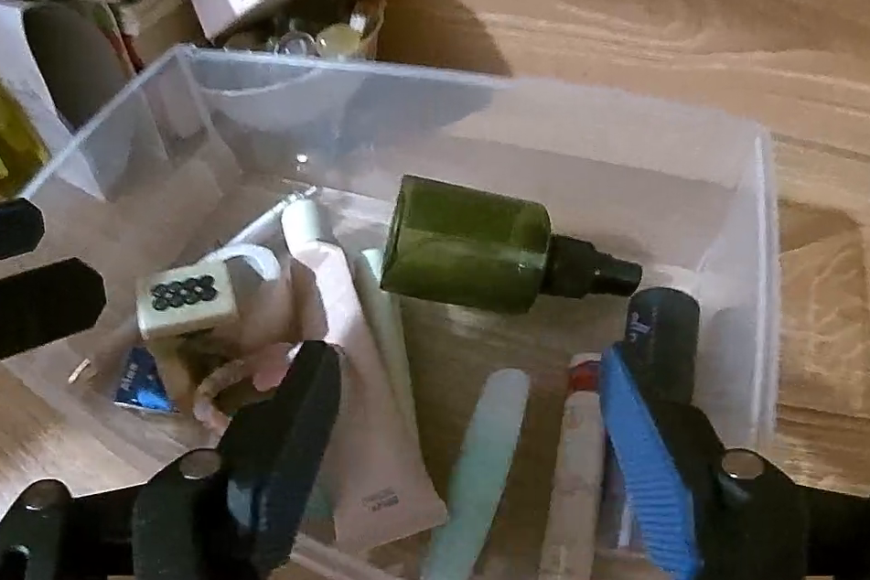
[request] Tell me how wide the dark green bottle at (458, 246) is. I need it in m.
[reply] About 0.039 m across.
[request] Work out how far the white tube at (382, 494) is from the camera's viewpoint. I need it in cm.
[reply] Maybe 14.4 cm.
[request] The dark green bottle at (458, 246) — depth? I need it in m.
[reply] It's about 0.187 m away.
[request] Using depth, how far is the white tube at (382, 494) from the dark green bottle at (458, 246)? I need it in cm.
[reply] Around 8.4 cm, point to point.
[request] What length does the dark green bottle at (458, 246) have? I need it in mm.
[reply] Around 95 mm, longest side.
